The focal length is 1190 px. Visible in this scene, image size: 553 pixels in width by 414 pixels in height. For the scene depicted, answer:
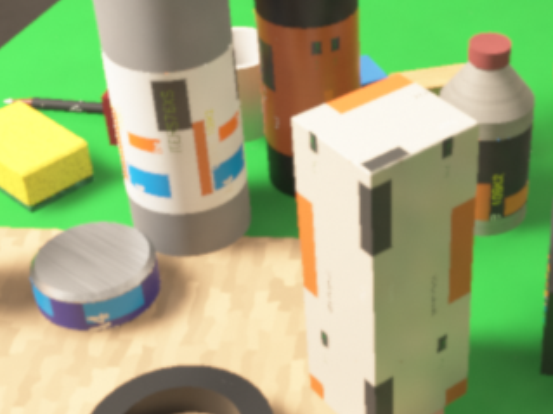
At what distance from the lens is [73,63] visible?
3.676 ft

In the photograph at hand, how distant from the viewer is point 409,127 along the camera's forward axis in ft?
2.06

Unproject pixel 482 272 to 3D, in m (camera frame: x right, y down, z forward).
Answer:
(0.149, 0.048, 0.847)

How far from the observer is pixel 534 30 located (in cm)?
112.6

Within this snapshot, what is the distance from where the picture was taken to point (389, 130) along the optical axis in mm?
627

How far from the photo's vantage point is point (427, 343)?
69.9cm

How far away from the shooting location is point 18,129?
967 millimetres

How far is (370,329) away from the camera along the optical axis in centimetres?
66.4

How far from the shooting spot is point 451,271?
678mm

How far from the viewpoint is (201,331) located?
818 millimetres
